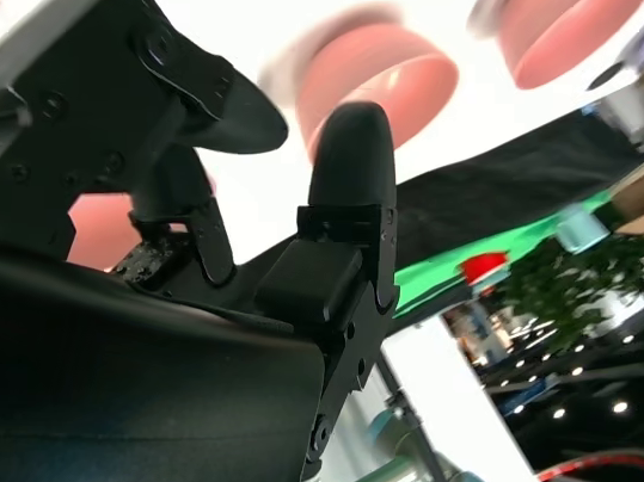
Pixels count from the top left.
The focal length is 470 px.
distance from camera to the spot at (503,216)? 3.0 ft
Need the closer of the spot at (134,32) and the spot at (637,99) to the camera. the spot at (134,32)
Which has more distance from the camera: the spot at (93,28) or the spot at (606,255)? the spot at (606,255)
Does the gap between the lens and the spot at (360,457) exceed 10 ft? no
